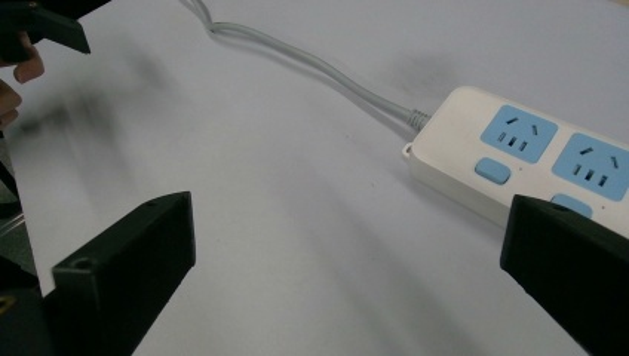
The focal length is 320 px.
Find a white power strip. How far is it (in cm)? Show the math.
Pixel: (491, 152)
Edges: (504, 225), (545, 116)
Span in pixels = √((545 − 504)² + (225 − 116)²) = 116 px
Real span ≈ 7.2 cm
Depth = focal length × real span / span in pixels = 320 × 7.2 / 116 = 19.9 cm
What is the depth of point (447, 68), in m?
0.26
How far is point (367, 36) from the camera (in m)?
0.30
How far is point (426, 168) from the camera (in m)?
0.20
